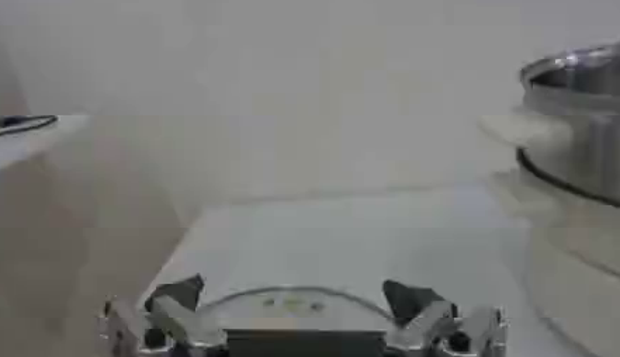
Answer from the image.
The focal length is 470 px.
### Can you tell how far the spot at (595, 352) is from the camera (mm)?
About 390 mm from the camera.

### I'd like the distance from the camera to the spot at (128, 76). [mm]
Around 780 mm.

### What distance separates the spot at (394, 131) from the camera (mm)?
About 765 mm.

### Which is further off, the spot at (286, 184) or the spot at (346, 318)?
the spot at (286, 184)

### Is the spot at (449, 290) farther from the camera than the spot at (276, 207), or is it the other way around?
The spot at (276, 207).

